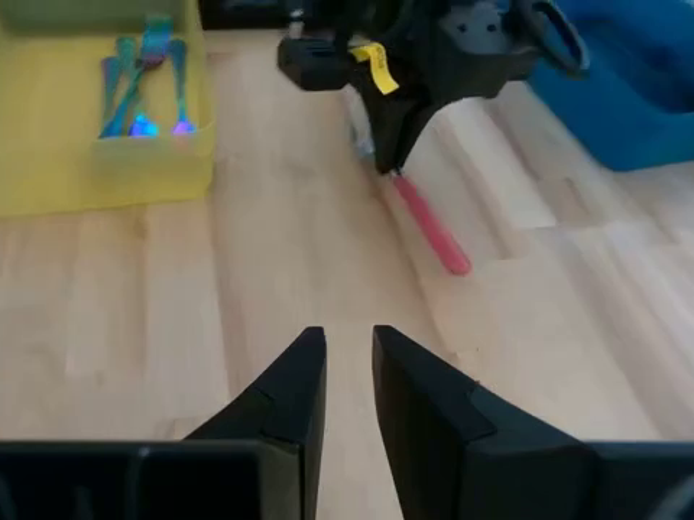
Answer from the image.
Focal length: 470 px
Estimate the camera's range to the spot at pixel column 658, row 148.
A. 676mm
B. 426mm
B
Estimate the camera's range to the spot at pixel column 32, row 361.
A. 509mm
B. 260mm
C. 132mm
D. 999mm
B
Estimate the camera's range to the spot at pixel column 337, row 497.
A. 245mm
B. 356mm
C. 516mm
A
Estimate the camera's range to the spot at pixel column 456, row 200.
A. 95mm
B. 394mm
C. 194mm
B
Estimate the camera's range to the spot at pixel column 516, row 428.
A. 64mm
B. 40mm
A
